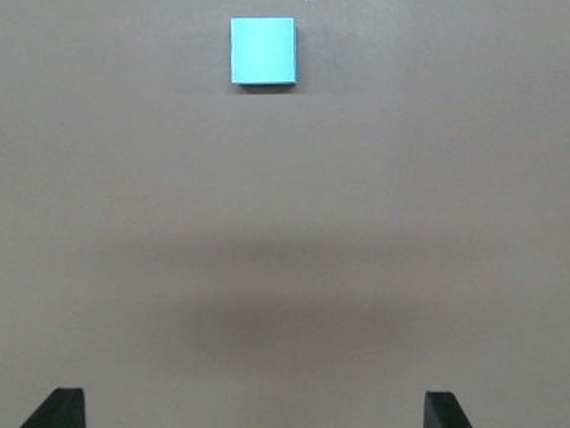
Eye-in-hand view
Prompt: Report the depth value at the blue block. Round it. Tell me briefly.
Response: 21 inches from the camera.

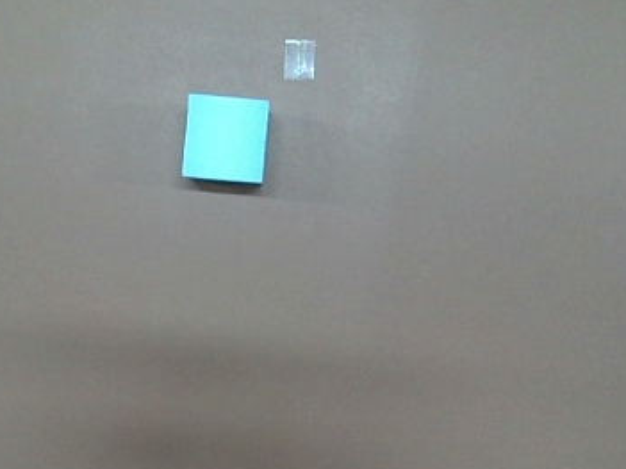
Prompt: Report the depth value at the blue block. Round it. Tell me briefly.
Response: 20 inches from the camera.

